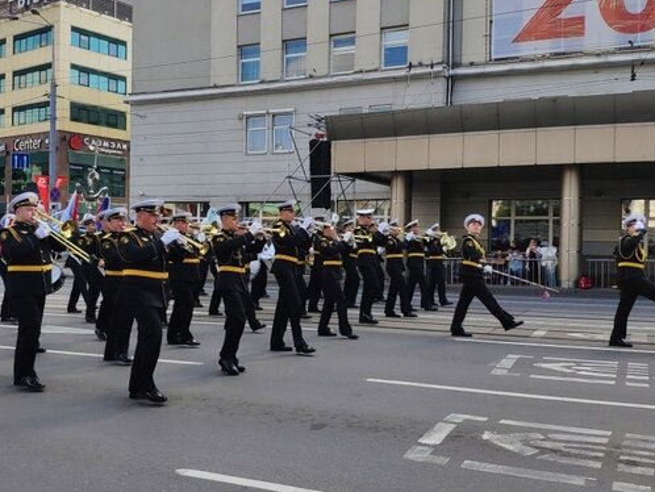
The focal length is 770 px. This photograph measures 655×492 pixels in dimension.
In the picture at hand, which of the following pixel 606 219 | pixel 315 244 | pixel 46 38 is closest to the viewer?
pixel 315 244

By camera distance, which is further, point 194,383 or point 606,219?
point 606,219

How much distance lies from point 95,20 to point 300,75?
2936 cm

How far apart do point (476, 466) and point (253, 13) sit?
1202 inches

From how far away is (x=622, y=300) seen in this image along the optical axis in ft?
36.1

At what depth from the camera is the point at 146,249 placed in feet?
23.4

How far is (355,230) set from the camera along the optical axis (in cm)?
1456

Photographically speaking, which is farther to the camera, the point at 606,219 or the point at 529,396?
the point at 606,219

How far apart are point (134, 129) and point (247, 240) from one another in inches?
1165

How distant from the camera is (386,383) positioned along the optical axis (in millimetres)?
8087

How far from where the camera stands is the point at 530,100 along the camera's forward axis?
76.5 ft

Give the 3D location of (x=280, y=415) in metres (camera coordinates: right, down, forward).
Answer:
(-0.41, 1.47, 6.68)

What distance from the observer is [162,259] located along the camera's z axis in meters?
7.35

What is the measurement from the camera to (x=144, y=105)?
36.0 metres

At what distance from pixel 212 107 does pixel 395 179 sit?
37.6 feet

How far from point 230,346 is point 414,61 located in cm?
2319

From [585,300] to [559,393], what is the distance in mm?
13728

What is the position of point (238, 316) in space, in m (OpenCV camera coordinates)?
(-0.99, 0.78, 8.48)

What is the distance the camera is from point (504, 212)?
1152 inches

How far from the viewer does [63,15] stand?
52.5 meters

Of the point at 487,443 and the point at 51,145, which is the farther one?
the point at 51,145

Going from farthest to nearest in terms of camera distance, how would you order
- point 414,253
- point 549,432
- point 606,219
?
point 606,219
point 414,253
point 549,432

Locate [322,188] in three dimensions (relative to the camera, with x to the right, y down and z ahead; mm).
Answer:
(-189, -2193, 29313)
